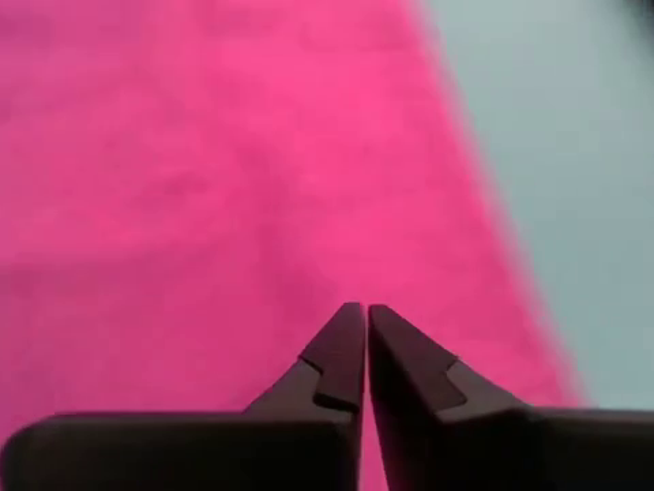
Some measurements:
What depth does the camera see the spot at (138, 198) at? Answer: 16.7 centimetres
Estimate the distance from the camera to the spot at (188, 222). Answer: 16.9 centimetres
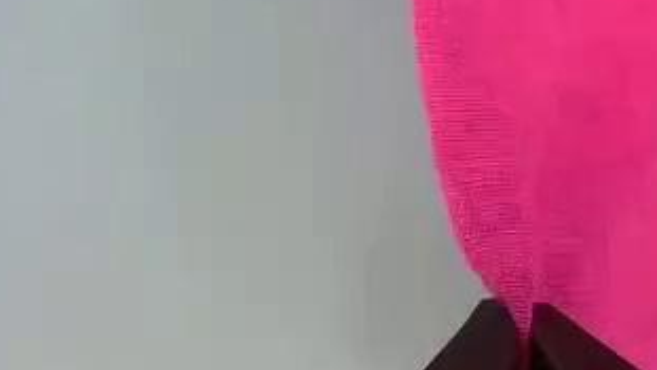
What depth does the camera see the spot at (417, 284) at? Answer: 18.1 centimetres
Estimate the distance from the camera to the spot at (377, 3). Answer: 18.6 centimetres
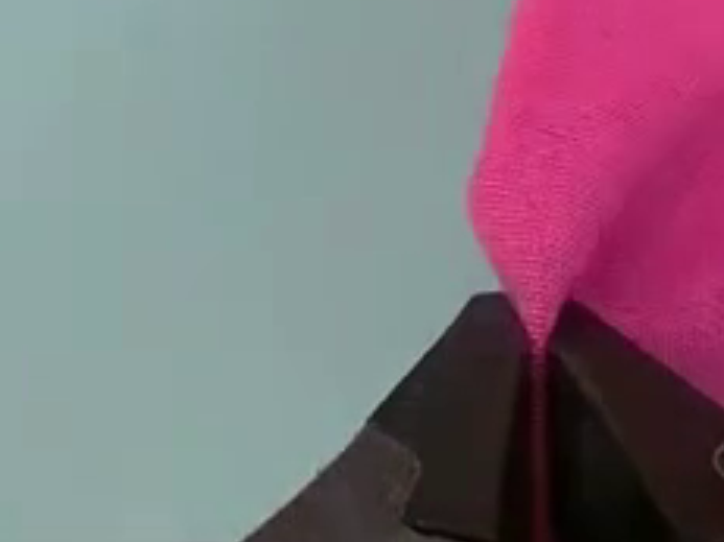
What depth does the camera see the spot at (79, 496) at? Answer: 20.7 centimetres
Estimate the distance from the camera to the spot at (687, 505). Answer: 6.4 centimetres
